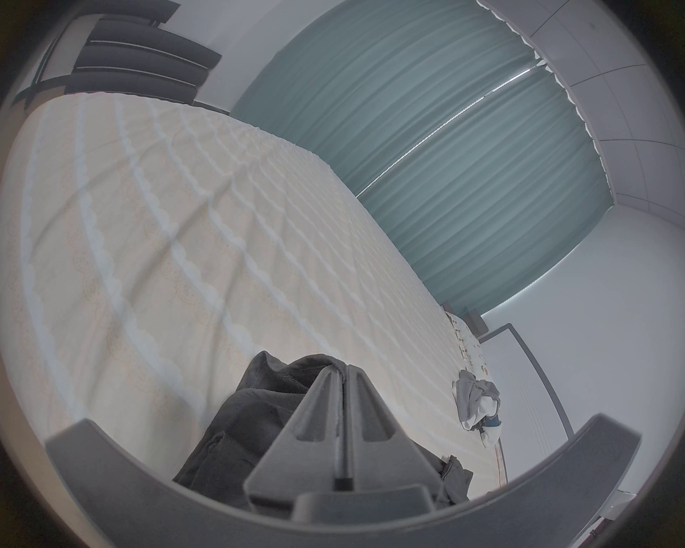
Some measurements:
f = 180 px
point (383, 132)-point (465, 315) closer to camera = Point (383, 132).
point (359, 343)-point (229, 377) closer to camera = Point (229, 377).
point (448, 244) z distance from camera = 5 ft.
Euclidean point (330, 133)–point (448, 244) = 5 ft.
